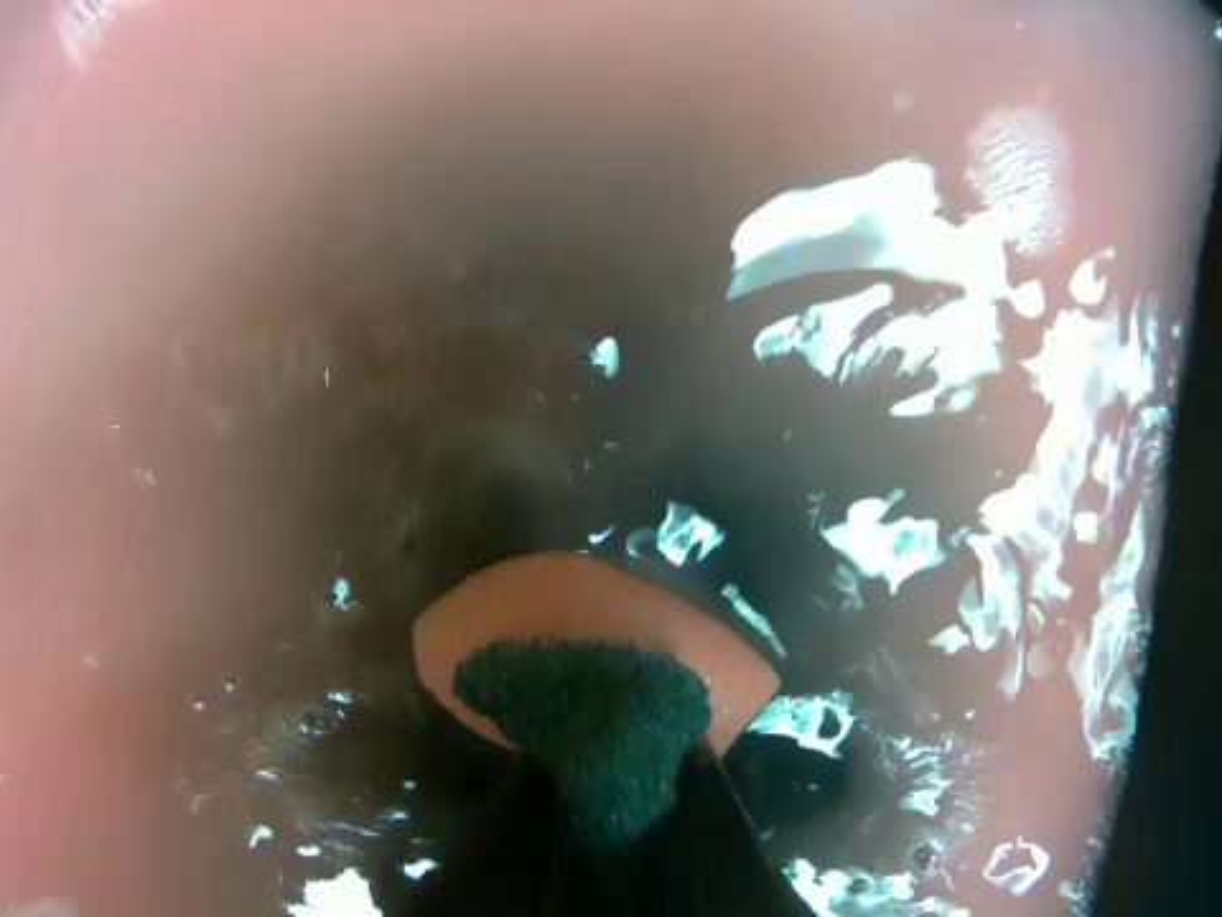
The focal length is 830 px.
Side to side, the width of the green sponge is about 20 mm.
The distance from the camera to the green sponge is 80 mm.
